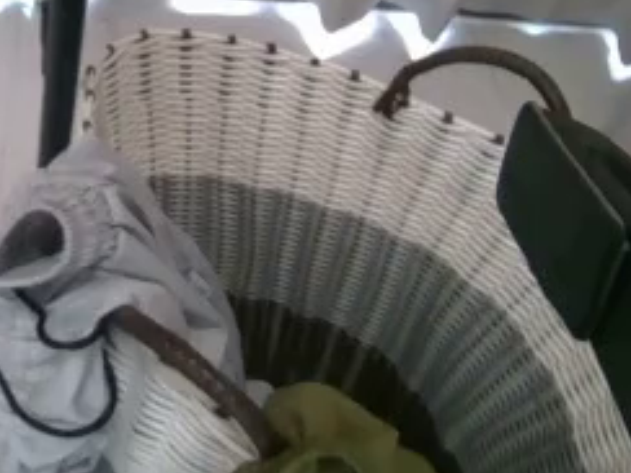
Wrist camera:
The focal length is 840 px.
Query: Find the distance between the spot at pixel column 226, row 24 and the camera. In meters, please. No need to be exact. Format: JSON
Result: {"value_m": 1.41}
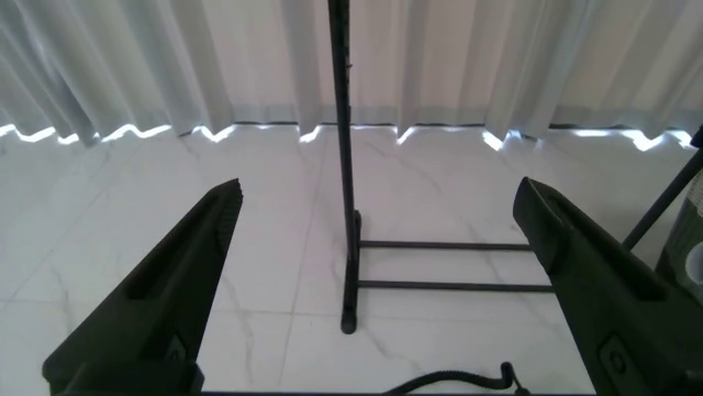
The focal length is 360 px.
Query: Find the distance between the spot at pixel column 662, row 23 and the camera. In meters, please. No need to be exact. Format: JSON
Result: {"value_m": 1.23}
